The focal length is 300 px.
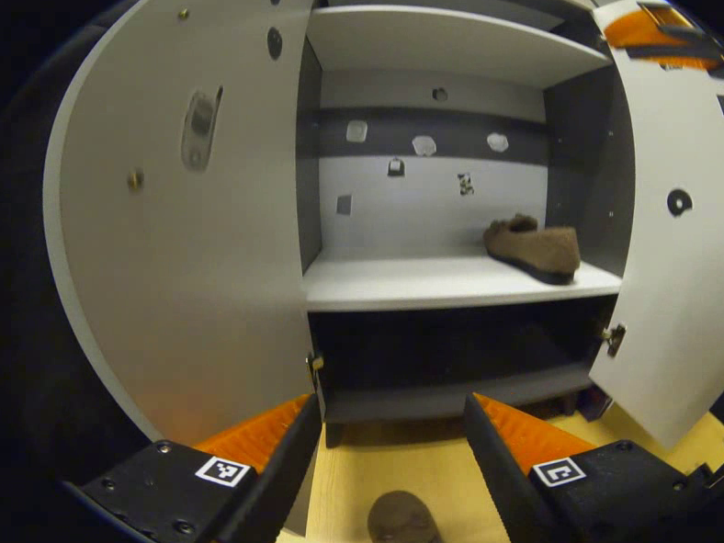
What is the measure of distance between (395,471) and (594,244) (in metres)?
0.542

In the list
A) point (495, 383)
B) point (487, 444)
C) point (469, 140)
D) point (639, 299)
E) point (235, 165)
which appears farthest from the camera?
point (469, 140)

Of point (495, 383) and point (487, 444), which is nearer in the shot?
point (487, 444)

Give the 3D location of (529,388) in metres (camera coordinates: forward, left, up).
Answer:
(0.378, -0.261, -0.213)

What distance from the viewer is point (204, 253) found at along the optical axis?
0.134m

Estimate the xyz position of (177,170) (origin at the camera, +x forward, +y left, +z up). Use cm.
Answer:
(10.3, 8.2, 4.9)

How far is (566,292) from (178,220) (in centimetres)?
41.8

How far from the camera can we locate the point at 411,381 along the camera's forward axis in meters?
0.432

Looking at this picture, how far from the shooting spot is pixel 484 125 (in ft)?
1.585

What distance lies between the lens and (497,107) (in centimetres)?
46.6

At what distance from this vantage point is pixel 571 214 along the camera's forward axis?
44.8 cm

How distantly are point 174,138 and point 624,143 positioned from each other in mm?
514

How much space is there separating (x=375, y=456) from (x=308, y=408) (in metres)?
0.366

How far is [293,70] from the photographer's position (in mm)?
218

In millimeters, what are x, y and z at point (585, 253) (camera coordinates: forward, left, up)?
(420, -403, 39)

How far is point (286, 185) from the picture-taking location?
26.1cm

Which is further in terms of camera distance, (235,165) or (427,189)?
(427,189)

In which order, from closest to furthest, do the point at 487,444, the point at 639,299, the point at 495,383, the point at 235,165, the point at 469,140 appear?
the point at 487,444
the point at 235,165
the point at 639,299
the point at 495,383
the point at 469,140

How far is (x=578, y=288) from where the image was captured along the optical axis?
32.0 centimetres

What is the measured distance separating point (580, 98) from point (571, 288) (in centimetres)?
40.2

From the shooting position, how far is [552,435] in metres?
0.080

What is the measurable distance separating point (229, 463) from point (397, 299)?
1.022 ft

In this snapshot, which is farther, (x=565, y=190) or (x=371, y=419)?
(x=565, y=190)
